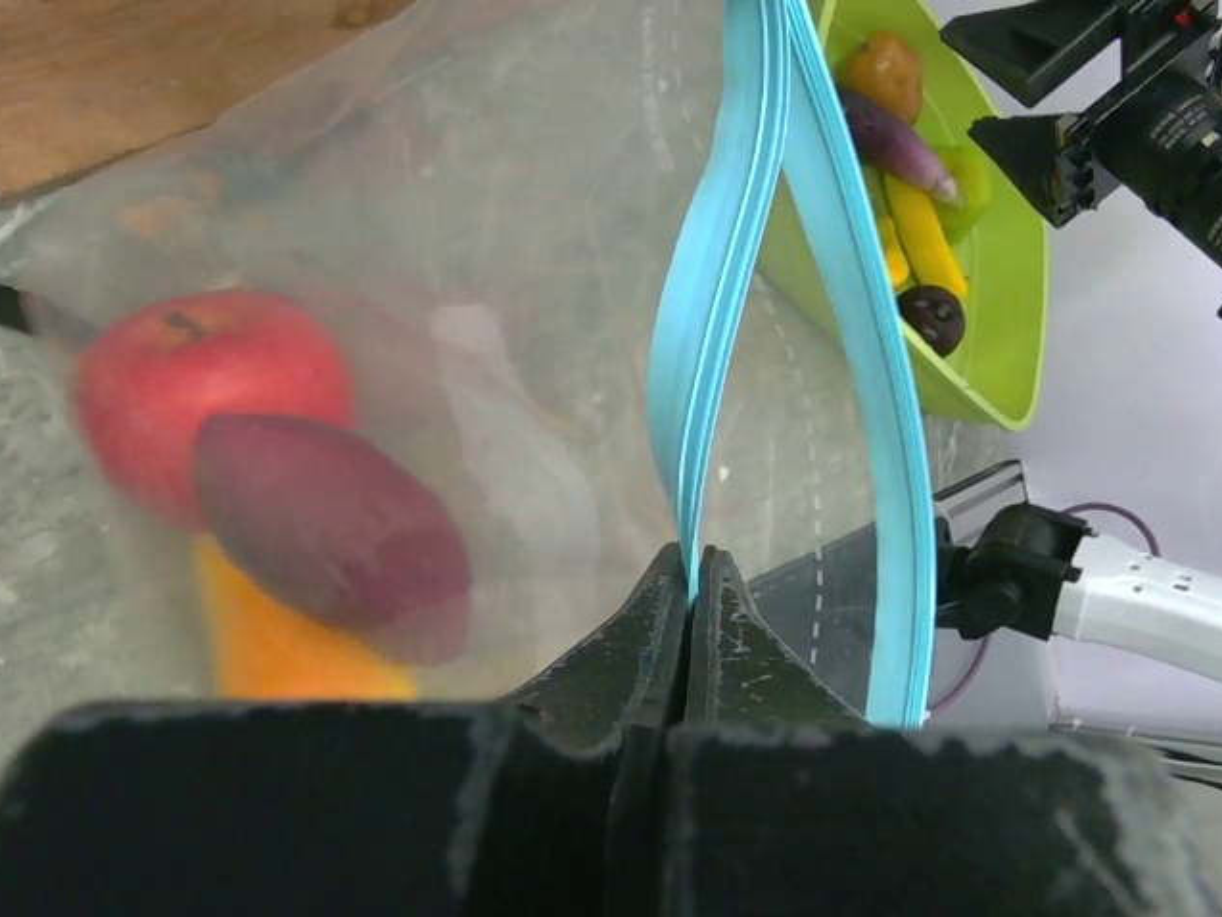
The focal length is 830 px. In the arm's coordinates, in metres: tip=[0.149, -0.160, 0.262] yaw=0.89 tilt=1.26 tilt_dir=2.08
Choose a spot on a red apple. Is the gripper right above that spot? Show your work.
Red apple: pixel (210, 353)
Going straight down, the gripper lands at: (234, 589)
Error right in the image: about -0.021 m
Error up in the image: about 0.082 m
Image right, in the arm's axes = (cos(yaw), sin(yaw)) = (cos(0.89), sin(0.89)) = (0.629, 0.777)
Image up, in the arm's axes = (-sin(yaw), cos(yaw)) = (-0.777, 0.629)
Move = error right * image right + error up * image up = -0.021 * (0.629, 0.777) + 0.082 * (-0.777, 0.629) = (-0.077, 0.035) m
Goal = tip + move = (0.149, -0.160) + (-0.077, 0.035) = (0.072, -0.125) m
Length of the move = sqrt((-0.077)^2 + 0.035^2) = 0.085 m
Lined up (within 0.02 m)? 0.085 >= 0.02, so no
